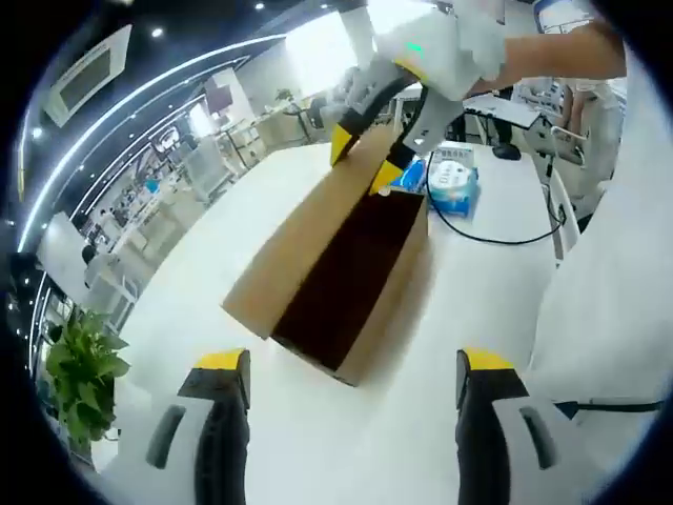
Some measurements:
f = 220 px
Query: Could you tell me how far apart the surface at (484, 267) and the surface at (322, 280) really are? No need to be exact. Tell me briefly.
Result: The distance is about 228 mm.
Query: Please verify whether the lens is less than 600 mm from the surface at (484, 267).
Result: Yep
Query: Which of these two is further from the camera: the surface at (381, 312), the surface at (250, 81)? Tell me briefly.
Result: The surface at (250, 81) is deeper.
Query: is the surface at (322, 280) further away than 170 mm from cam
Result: Yep
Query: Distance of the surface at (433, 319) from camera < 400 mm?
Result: Yep
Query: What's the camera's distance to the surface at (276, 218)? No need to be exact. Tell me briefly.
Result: Roughly 413 mm from the viewpoint.
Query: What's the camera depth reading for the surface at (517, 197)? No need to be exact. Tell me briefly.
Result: Around 330 mm.
